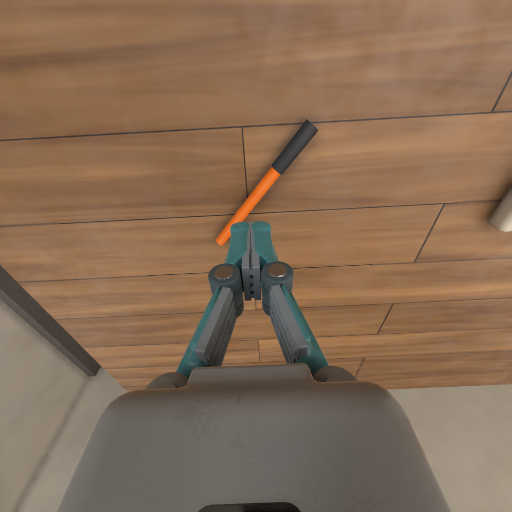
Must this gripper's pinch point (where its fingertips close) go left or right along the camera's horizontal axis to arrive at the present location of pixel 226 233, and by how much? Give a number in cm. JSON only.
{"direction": "left", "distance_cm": 3.2}

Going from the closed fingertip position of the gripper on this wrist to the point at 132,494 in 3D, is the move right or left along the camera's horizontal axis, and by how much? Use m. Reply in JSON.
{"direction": "left", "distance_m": 0.019}

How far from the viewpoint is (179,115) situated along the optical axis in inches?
7.92

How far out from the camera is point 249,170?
23.3cm

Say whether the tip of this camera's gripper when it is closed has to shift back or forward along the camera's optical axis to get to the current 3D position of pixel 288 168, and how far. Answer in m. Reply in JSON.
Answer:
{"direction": "forward", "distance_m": 0.096}

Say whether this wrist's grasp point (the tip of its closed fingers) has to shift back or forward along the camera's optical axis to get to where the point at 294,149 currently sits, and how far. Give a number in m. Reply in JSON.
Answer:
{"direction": "forward", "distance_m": 0.072}

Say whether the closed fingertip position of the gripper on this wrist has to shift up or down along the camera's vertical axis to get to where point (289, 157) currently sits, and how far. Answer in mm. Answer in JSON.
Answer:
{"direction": "up", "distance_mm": 90}

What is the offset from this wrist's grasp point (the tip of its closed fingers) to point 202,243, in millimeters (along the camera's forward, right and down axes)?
(152, -66, -12)

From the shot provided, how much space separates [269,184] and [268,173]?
11 millimetres

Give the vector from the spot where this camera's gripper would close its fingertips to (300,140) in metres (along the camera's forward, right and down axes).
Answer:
(0.068, 0.043, -0.102)

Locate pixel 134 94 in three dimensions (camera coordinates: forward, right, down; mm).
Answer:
(191, -104, -138)

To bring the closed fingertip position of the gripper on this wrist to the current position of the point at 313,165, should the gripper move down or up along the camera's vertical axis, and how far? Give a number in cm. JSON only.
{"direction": "up", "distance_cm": 9.0}

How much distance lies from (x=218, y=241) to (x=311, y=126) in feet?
0.510

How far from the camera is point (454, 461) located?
4.308 ft

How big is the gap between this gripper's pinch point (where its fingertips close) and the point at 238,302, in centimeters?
4.0

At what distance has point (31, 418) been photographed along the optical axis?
1.350 meters

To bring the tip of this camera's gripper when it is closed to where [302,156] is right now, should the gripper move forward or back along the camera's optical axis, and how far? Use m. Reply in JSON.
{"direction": "forward", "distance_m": 0.089}

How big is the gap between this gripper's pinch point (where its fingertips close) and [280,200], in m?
0.135

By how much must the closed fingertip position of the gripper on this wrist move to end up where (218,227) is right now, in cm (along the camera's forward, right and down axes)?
(13.8, -4.3, -3.1)
